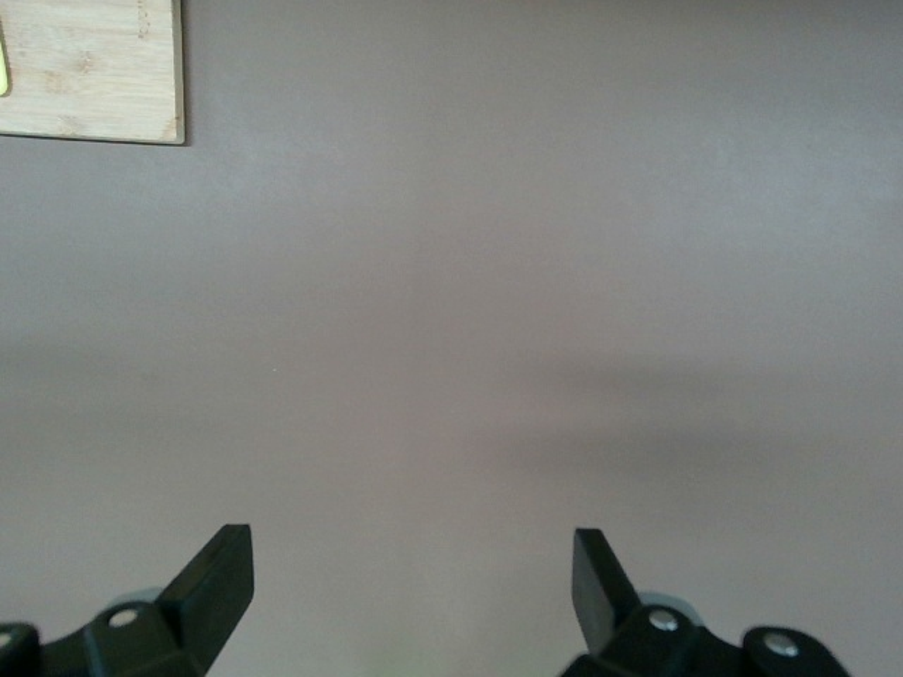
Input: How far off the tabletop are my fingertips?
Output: The drop is 16.1 inches.
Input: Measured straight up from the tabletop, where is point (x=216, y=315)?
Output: Its height is 0.0 inches.
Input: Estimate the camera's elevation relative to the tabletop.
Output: It's 22.0 inches up.
